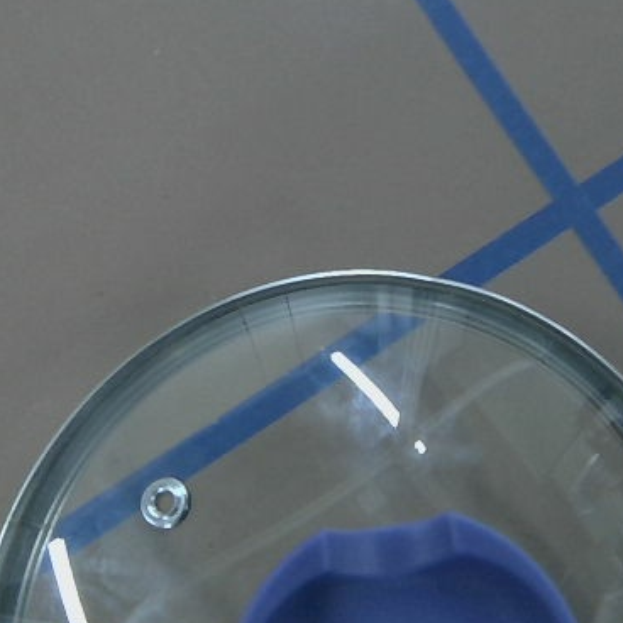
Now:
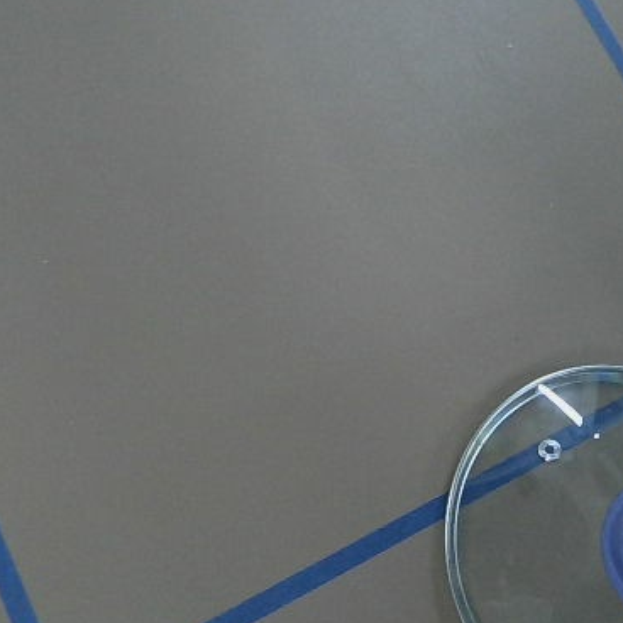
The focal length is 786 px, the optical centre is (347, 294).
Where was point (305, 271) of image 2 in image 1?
out of view
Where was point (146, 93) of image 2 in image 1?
out of view
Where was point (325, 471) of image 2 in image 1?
out of view
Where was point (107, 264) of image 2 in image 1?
out of view
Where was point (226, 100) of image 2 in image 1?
out of view
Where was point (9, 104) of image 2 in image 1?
out of view
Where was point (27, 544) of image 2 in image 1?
out of view
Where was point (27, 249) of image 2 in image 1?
out of view
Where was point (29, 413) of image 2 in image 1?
out of view
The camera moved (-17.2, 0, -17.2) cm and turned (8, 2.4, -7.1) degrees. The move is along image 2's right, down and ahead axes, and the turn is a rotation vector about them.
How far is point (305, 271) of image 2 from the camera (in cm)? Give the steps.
Same point in image 1: out of view, so can't triangulate
Depth ≈ 39.5 cm
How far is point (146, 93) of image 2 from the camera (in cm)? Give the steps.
Same point in image 1: out of view, so can't triangulate
Depth ≈ 40.5 cm
